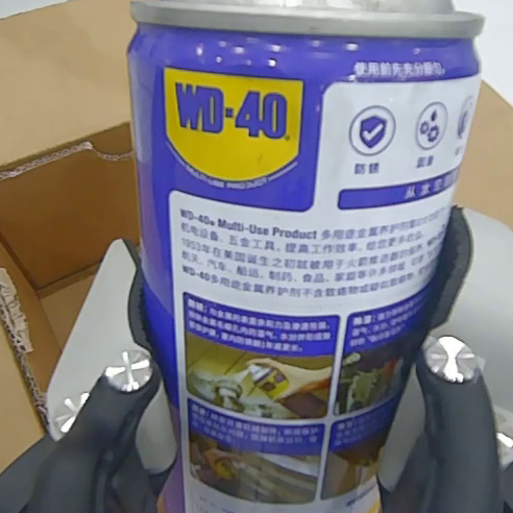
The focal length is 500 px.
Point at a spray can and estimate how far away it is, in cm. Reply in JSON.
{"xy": [303, 65], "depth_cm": 6.7}
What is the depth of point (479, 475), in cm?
6.9
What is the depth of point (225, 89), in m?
0.07
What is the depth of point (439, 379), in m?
0.08
